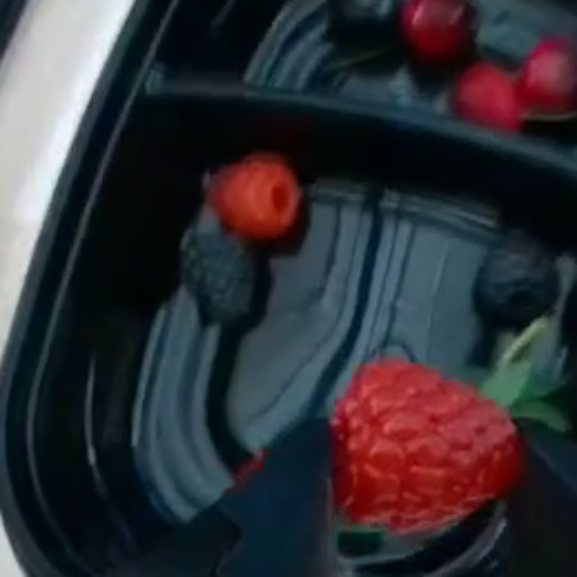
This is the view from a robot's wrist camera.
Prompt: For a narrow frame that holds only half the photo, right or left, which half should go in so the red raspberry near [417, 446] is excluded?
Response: Left.

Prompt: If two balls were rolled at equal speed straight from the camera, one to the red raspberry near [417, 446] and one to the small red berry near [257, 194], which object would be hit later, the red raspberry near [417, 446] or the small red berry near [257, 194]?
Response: The small red berry.

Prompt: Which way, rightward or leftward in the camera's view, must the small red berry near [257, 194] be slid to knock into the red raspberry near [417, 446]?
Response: Rightward.

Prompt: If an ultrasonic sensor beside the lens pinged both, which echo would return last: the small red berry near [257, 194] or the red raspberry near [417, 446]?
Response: The small red berry.

